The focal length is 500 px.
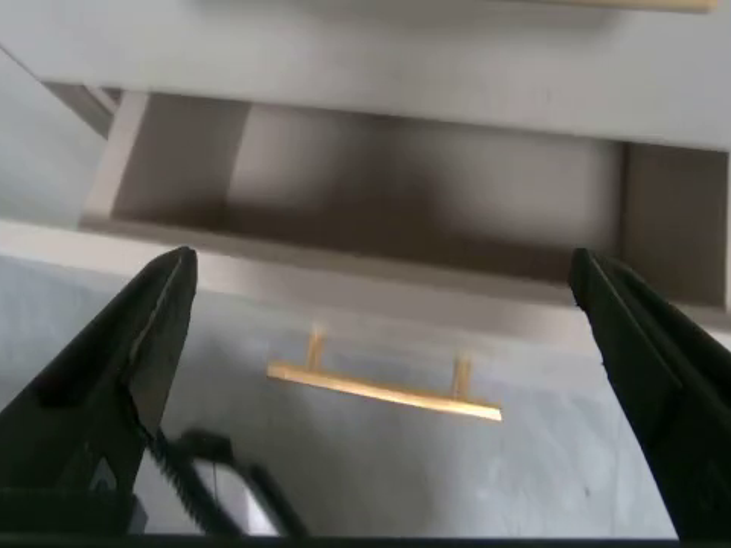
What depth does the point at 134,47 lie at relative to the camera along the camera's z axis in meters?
0.193

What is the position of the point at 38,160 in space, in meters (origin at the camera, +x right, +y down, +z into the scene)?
(-0.229, -0.080, 0.339)

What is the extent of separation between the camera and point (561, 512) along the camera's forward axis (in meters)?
0.668

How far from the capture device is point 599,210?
0.392m

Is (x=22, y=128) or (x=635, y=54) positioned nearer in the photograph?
(x=635, y=54)

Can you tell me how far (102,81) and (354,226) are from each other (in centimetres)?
22.0

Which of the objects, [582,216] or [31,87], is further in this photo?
[582,216]

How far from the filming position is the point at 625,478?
2.167ft

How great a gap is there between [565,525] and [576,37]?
68.3 centimetres

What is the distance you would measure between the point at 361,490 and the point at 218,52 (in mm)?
644

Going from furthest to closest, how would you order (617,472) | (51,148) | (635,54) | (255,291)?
(617,472) > (51,148) > (255,291) > (635,54)

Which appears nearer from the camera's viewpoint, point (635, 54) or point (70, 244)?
point (635, 54)

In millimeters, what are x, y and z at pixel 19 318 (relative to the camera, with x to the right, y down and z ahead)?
(-570, 74, 794)

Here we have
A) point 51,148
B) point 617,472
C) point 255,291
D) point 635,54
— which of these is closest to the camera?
point 635,54

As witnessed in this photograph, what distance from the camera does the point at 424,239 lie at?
0.399m

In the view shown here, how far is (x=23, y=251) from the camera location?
0.240 meters

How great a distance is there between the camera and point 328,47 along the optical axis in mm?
177

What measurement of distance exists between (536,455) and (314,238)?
0.473 metres

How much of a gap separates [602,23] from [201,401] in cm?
72.3

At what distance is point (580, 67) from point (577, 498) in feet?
2.151

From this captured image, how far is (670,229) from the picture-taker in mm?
315

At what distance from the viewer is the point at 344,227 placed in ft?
1.330

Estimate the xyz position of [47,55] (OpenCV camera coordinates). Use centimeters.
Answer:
(-13.6, -9.4, 20.7)
